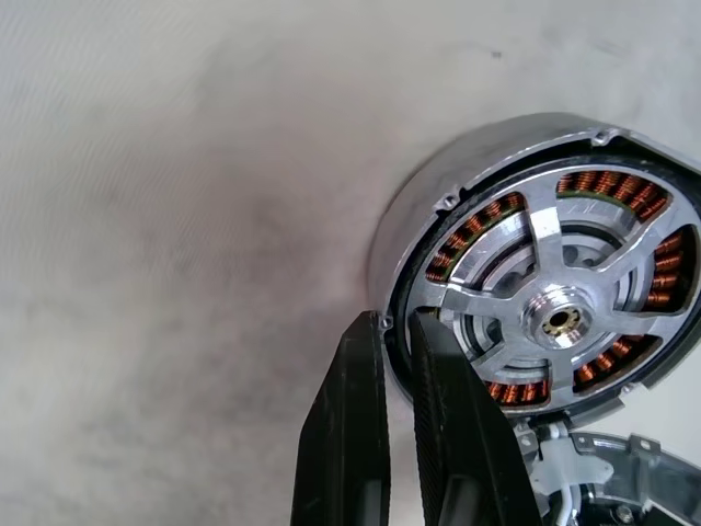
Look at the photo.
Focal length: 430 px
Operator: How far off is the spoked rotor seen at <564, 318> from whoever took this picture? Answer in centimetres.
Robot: 10.9 centimetres.
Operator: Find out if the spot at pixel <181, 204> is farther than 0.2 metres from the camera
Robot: No.
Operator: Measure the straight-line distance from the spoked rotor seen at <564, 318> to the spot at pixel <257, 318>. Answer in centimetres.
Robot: 8.0 centimetres.
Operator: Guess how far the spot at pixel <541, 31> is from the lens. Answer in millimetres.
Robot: 114 millimetres.
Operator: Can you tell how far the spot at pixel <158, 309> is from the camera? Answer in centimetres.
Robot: 10.7 centimetres.
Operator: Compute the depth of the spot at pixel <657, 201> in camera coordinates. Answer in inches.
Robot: 4.0 inches.
